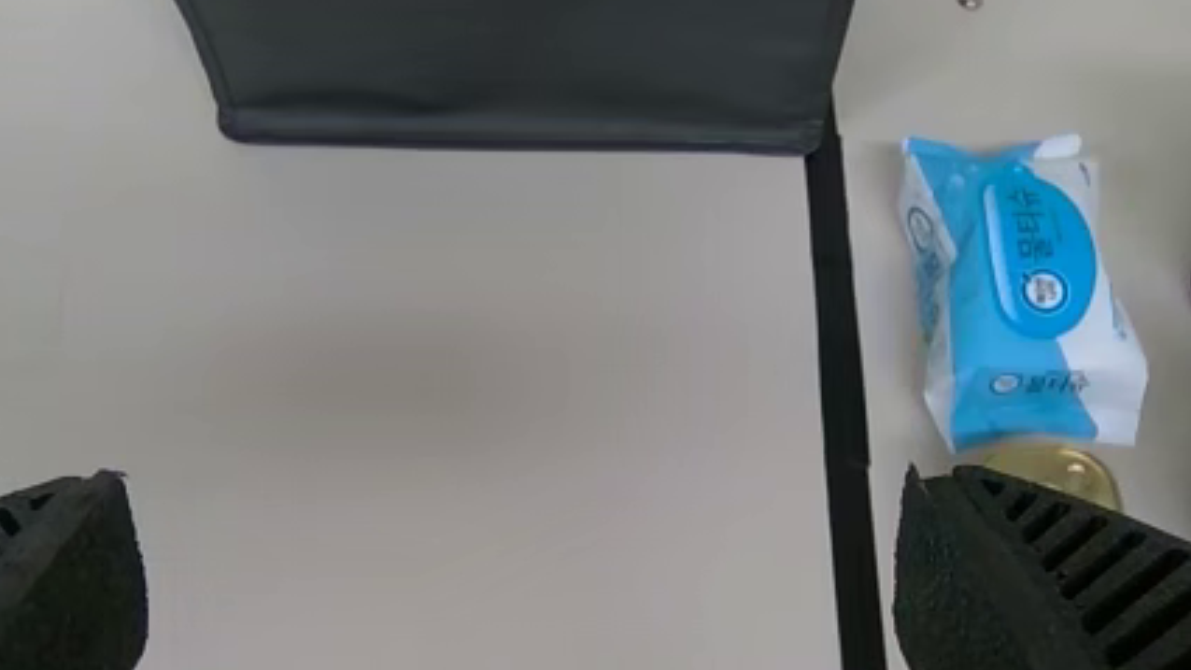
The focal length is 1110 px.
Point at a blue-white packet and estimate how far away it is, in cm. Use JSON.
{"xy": [1035, 354], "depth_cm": 44.1}
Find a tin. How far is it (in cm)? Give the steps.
Location: (1060, 458)
Edges: (1001, 447), (1115, 486)
Size in the image = √((1115 - 1001)² + (486 - 447)²) = 120 px
Physical size ≈ 4.6 cm
Distance from the camera = focal length × physical size / size in the image = 1110 × 4.6 / 120 = 42.5 cm
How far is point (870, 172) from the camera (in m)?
0.54
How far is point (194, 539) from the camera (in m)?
0.46
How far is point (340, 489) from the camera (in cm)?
46.7
